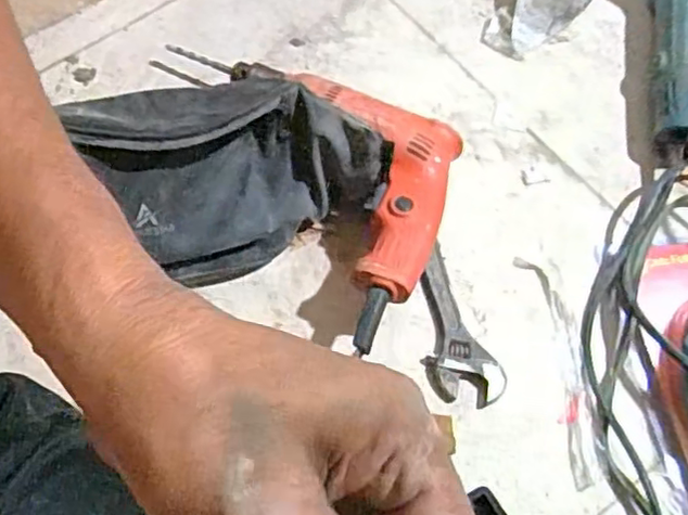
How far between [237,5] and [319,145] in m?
0.23

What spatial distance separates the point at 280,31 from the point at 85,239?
1.747ft

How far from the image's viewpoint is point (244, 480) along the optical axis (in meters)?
0.17

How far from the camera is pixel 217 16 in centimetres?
68.6

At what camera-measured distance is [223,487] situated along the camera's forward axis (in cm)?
17.0

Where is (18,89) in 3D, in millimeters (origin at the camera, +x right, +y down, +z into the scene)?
(-127, -66, 253)

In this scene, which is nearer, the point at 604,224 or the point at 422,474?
the point at 422,474

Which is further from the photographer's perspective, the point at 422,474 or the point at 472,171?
the point at 472,171

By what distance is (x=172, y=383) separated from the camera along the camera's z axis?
0.18 m

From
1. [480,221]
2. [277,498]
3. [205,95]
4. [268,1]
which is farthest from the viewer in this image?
[268,1]

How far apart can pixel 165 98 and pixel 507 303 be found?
322 millimetres

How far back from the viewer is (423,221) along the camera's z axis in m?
0.55

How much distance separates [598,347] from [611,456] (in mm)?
87

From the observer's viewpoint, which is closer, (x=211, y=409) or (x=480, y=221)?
(x=211, y=409)

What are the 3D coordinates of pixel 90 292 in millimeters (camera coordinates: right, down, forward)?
(-74, 10, 193)

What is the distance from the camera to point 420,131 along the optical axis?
58.1cm

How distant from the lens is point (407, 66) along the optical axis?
685 millimetres

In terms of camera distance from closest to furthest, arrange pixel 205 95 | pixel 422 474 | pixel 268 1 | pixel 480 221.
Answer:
pixel 422 474 → pixel 205 95 → pixel 480 221 → pixel 268 1

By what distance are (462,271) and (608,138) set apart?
0.20 m

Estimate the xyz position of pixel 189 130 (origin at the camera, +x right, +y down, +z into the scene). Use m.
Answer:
(-0.118, -0.097, 0.510)

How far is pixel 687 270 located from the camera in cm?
60.2

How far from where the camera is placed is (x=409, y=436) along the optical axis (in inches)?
7.53

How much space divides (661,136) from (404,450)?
1.741 feet
